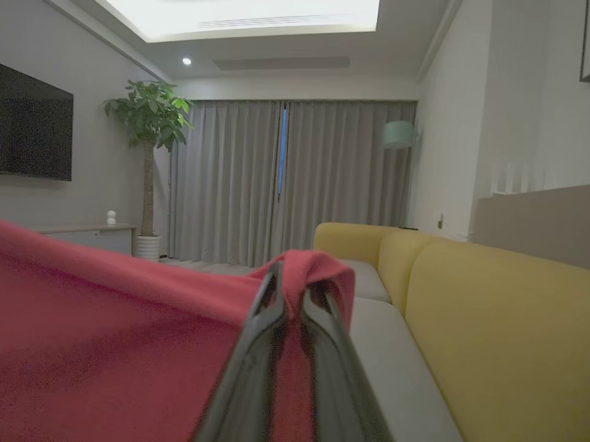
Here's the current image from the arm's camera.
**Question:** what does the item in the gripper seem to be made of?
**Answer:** It looks like soft fabric.

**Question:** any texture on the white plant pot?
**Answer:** Yes, its surface looks ribbed.

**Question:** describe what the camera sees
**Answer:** A gripper is holding a piece of red cloth in a living room with a yellow sofa, a potted tree, a wall-mounted screen and closed grey curtains.

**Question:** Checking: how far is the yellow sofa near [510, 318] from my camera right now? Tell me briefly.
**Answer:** The depth at the yellow sofa near [510, 318] is 54 cm.

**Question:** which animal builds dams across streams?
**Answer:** A beaver

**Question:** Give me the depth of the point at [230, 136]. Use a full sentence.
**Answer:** Measured from the camera, the point at [230, 136] is 381 cm away.

